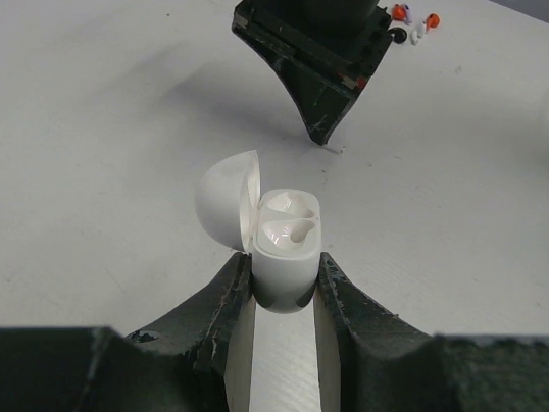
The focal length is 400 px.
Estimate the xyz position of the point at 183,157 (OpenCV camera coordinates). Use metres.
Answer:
(-0.074, -0.039, 0.328)

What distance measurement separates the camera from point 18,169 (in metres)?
0.306

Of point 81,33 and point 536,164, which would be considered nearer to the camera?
point 536,164

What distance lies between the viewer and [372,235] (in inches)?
11.82

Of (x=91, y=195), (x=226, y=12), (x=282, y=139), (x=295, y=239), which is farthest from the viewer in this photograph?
(x=226, y=12)

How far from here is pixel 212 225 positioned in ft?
0.383

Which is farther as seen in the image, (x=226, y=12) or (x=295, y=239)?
(x=226, y=12)

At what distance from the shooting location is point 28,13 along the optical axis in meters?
0.428

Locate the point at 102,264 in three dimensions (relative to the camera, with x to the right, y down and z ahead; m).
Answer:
(-0.114, 0.039, 0.266)

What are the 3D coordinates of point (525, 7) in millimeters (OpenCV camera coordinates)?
(365, -290, 573)

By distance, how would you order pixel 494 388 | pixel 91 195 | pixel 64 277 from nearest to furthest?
pixel 494 388
pixel 64 277
pixel 91 195

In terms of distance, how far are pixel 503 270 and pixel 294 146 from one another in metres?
0.192

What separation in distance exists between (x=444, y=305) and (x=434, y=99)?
0.229m

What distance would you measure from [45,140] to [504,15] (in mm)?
576

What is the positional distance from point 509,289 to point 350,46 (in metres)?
0.205

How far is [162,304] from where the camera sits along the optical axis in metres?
0.254

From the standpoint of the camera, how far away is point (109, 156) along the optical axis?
0.323m

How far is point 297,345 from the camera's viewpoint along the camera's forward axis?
0.246m

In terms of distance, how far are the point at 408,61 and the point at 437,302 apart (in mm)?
287

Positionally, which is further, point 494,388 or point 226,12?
point 226,12

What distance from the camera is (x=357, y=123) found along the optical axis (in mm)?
373

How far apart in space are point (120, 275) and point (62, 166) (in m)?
0.111

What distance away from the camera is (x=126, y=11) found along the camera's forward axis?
17.67 inches
